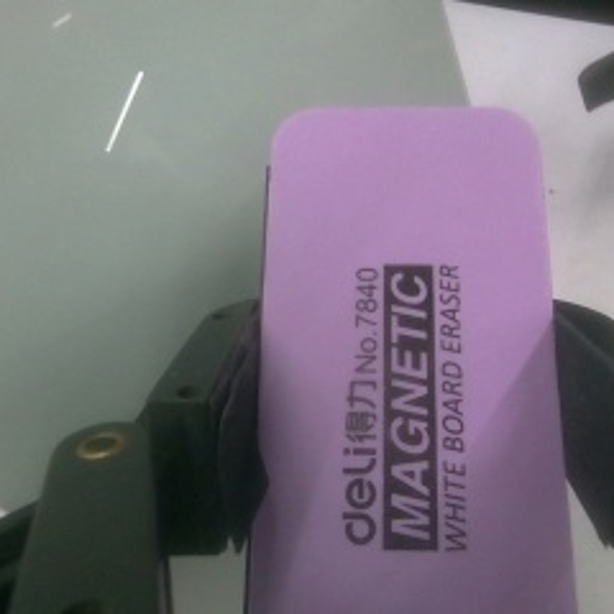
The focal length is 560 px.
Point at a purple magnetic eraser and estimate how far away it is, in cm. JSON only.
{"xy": [413, 520], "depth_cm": 7.7}
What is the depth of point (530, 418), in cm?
8.1
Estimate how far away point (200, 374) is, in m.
0.072
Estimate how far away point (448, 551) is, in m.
0.077
